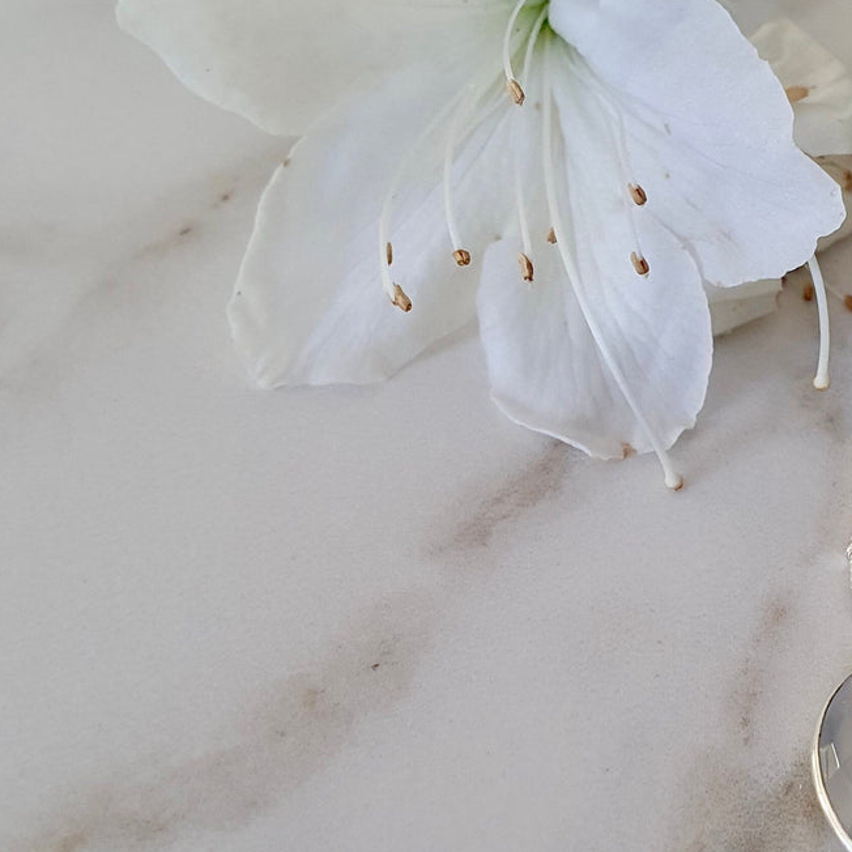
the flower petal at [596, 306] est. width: 1.8 centimetres
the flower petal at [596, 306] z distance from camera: 16.3 centimetres
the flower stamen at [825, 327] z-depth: 17.1 centimetres
